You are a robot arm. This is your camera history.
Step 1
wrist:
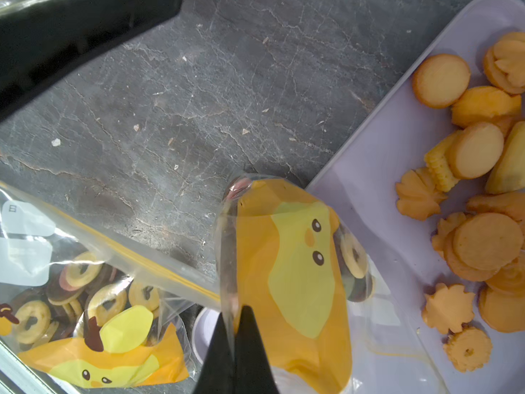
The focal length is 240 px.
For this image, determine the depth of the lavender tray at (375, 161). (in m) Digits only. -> 0.227
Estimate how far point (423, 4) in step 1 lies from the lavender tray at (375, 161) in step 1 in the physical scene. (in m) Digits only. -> 0.127
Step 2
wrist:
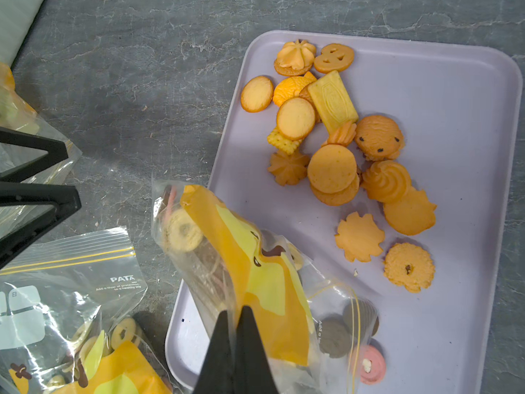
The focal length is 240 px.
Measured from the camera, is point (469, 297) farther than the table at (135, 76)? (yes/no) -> no
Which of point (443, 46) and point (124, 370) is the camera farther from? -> point (443, 46)
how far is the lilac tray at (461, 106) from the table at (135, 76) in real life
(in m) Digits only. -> 0.391
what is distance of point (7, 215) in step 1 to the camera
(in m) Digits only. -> 0.124
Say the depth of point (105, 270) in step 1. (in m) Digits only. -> 0.151
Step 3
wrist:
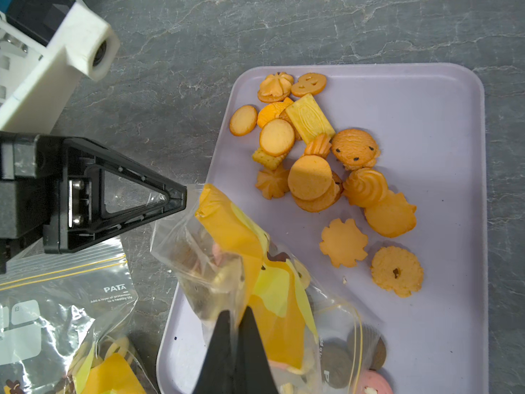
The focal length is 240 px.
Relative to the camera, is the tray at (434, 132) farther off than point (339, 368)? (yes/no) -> yes
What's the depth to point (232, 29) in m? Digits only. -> 0.384
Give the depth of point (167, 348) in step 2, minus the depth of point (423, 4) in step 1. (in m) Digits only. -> 0.034
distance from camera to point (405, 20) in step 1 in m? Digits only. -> 0.218
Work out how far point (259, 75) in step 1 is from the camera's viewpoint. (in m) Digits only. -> 0.207
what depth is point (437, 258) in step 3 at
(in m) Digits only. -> 0.244
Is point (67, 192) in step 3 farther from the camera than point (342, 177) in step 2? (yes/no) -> no
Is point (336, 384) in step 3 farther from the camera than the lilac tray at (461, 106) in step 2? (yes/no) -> no
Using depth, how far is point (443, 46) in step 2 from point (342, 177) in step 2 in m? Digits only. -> 0.175
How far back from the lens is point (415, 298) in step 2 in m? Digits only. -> 0.248
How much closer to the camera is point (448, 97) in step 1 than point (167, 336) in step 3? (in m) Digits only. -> 0.044
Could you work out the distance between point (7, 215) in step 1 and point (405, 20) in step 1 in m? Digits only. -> 0.320
